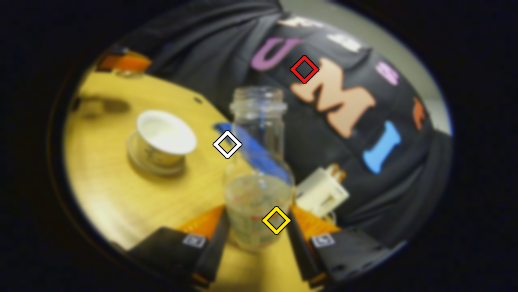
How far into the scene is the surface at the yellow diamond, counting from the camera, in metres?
Approx. 0.09 m.
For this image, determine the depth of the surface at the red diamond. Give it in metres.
Approx. 0.52 m.
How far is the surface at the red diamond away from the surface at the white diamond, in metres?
Approx. 0.57 m.
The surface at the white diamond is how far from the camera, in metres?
Approx. 0.43 m.
